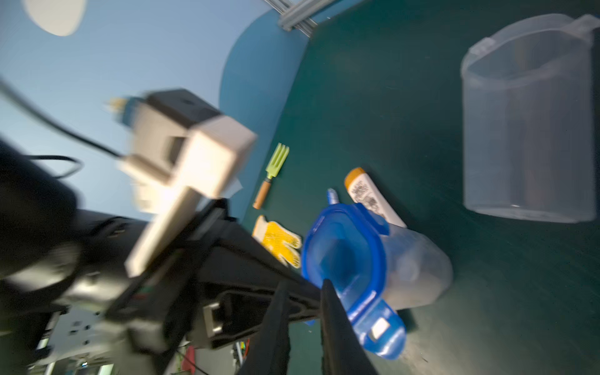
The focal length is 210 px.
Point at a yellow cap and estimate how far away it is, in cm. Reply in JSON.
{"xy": [357, 171], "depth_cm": 34.1}
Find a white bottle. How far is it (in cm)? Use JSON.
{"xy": [363, 192], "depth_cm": 31.7}
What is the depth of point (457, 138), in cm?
25.6
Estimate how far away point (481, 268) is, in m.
0.209
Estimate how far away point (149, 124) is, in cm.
9.1
